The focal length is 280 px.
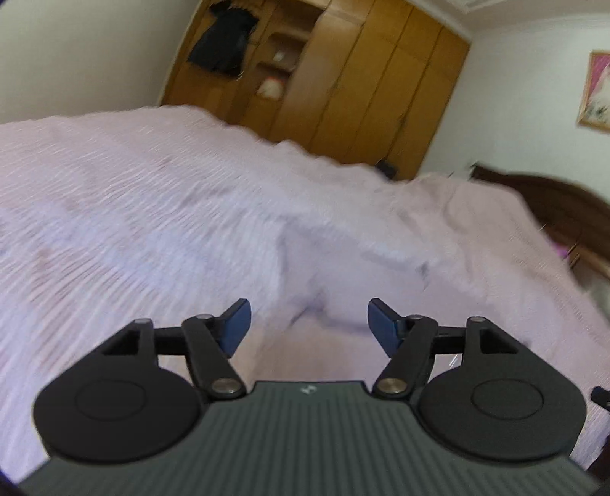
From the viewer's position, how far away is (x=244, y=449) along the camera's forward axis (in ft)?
0.156

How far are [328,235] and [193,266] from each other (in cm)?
27.4

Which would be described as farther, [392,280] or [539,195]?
[539,195]

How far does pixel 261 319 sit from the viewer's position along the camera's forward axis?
240 mm

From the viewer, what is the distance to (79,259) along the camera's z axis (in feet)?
0.592

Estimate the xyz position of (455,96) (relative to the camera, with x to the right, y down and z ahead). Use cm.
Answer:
(191.3, -197.9, 296.6)

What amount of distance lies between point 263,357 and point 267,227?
23.4 cm

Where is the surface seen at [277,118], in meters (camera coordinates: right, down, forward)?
(-0.344, -1.453, 2.944)

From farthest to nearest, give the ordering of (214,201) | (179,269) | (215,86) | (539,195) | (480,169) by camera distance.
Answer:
(215,86)
(480,169)
(539,195)
(214,201)
(179,269)

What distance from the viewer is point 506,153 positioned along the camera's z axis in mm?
2123

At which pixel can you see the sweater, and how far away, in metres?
[353,275], 0.390 metres

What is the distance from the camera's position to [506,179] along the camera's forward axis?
75.72 inches

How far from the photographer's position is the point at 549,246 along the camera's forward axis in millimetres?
1077

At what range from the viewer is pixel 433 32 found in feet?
8.741

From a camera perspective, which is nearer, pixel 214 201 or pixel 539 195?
pixel 214 201

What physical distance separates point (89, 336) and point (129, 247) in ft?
0.366

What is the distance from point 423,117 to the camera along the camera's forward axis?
10.184ft

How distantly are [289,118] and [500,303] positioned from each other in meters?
2.928
